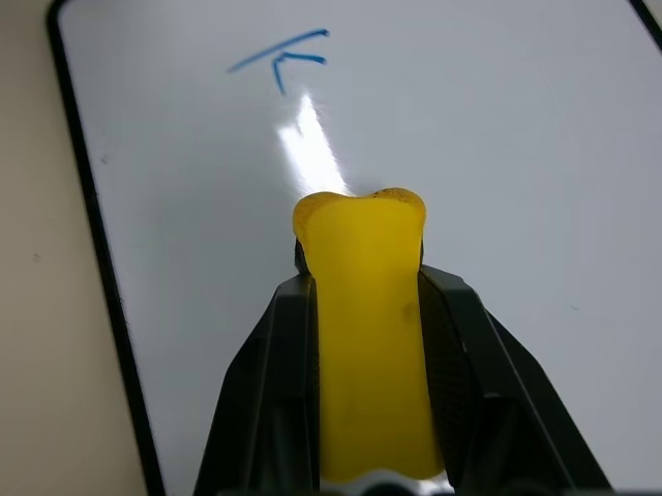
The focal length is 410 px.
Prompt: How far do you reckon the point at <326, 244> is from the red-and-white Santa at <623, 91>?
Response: I don't see any red-and-white Santa in this image.

Prompt: Find the depth of the yellow eraser at <367, 342>.
Response: 8.5 cm

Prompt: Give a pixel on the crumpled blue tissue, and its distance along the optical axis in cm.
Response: I don't see any crumpled blue tissue in this image.

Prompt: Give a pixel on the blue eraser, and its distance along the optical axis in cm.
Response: I can't answer that: there isn't a blue eraser in the photo.

